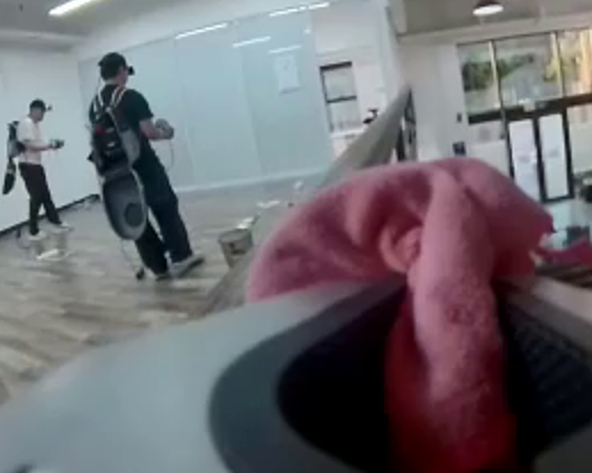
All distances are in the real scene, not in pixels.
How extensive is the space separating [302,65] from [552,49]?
5976 mm

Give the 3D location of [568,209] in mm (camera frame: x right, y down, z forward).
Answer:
(6150, -180, 6475)

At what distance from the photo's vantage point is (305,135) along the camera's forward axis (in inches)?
180.52

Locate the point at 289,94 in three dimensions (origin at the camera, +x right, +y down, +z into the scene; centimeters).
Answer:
(-16.7, -182.7, 442.3)

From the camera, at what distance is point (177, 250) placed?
2.986 m

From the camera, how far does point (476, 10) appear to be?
4.311 metres

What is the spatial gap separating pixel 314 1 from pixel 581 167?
289.88 inches

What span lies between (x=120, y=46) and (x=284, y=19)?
2.725m

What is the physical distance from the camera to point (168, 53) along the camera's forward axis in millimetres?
4712

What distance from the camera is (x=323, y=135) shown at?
4517 millimetres

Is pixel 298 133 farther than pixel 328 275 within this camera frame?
Yes

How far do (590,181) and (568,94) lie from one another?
2.310m

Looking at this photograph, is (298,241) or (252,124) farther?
(252,124)

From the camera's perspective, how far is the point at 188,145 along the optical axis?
5.135 metres

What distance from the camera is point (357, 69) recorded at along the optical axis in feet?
21.393

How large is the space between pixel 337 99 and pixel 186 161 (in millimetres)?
3676

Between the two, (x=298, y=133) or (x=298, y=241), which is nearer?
(x=298, y=241)

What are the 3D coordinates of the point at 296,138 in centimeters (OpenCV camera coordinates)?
(-4.0, -128.7, 463.1)

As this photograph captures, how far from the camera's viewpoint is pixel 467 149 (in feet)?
22.512

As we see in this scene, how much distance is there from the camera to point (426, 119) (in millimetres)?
6684

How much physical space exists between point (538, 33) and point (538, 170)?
334.8 centimetres
